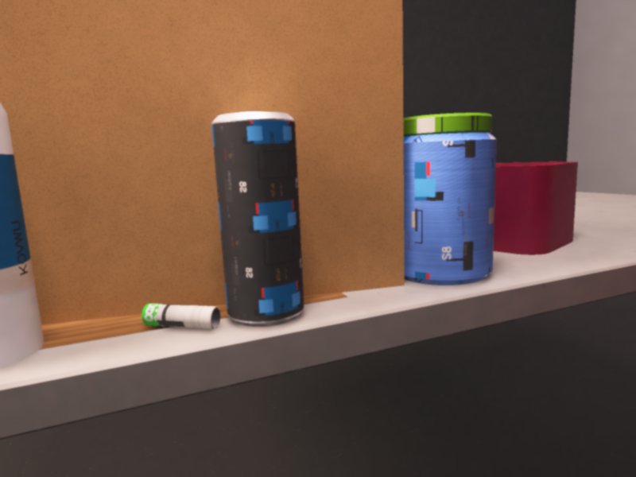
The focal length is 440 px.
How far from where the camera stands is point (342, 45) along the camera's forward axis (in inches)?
12.55

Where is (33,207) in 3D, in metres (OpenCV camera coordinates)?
(-0.188, -0.021, 0.292)

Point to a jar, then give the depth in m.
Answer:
[448, 198], 0.339 m

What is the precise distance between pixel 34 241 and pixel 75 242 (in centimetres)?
2.5

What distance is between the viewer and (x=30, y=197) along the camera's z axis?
291mm

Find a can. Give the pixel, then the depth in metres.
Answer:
(259,216), 0.268 metres

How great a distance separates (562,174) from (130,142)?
16.18 inches

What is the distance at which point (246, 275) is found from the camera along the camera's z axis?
0.28m

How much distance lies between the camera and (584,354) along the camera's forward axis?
1639 mm

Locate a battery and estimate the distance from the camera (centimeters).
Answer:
(181,316), 28.2 centimeters

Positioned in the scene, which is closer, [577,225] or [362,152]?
[362,152]

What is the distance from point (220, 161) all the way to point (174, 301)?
117 mm

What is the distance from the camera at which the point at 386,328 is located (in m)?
0.31

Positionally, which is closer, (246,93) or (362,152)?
(246,93)

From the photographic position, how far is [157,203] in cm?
30.9

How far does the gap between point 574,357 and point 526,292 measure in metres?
1.53

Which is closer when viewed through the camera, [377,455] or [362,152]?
[362,152]

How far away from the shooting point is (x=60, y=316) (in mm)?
307

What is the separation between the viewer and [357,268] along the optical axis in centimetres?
35.0

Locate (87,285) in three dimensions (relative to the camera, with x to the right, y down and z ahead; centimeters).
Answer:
(-16.1, 3.3, 30.7)
